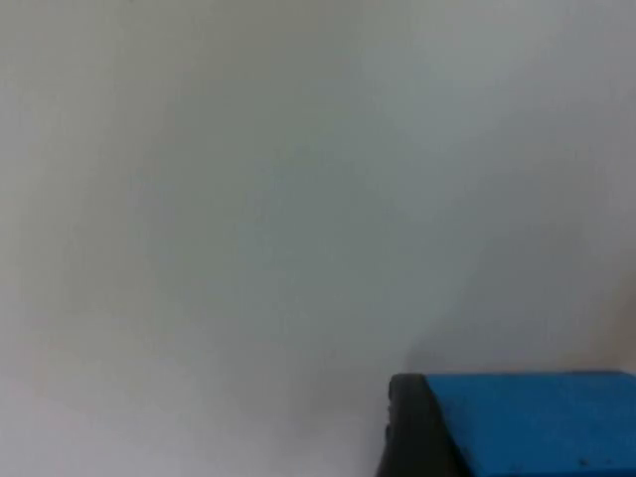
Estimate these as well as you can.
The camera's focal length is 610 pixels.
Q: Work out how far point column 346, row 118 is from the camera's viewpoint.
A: 13.0 centimetres.
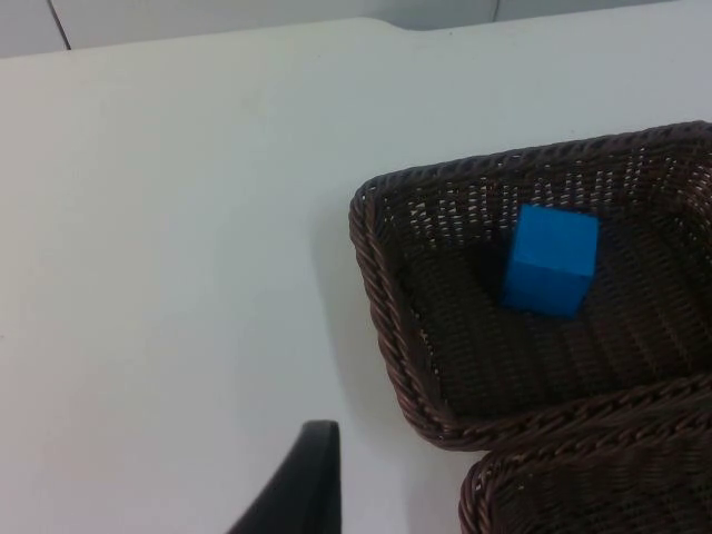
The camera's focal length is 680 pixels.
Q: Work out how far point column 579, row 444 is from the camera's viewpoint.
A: 37.1 centimetres.
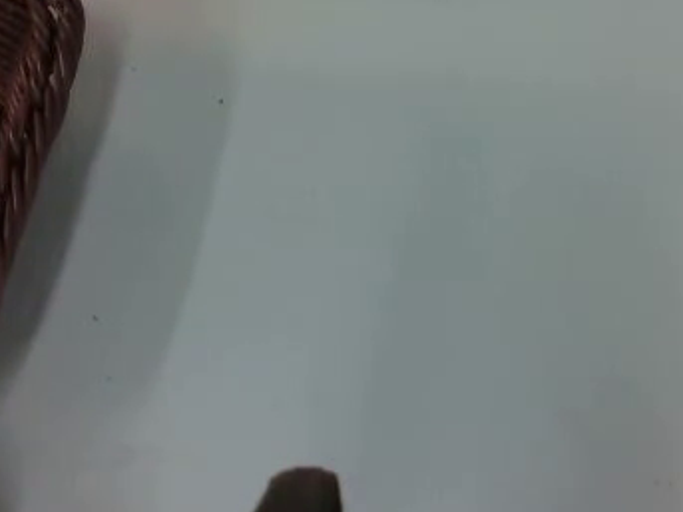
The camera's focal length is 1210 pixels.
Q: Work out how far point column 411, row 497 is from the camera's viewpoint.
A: 44.0 centimetres.
